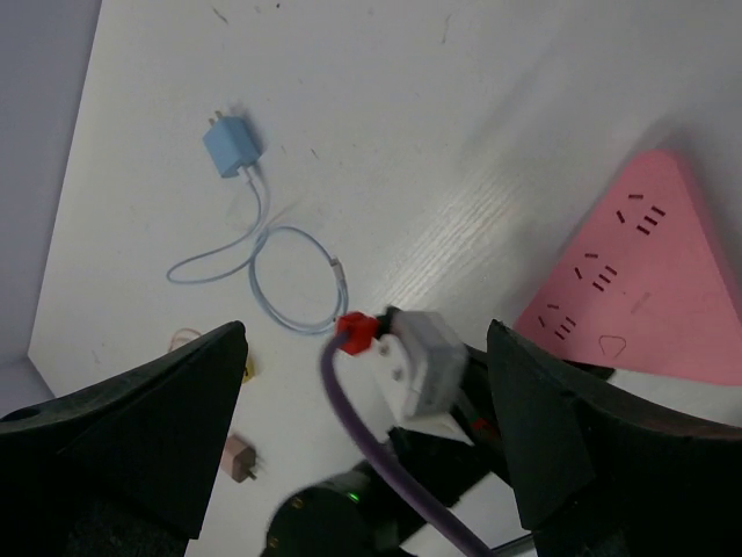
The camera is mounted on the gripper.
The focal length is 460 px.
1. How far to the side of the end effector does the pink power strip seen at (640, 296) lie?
right: 16.0 cm
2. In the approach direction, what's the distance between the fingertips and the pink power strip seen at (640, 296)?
8.4 cm
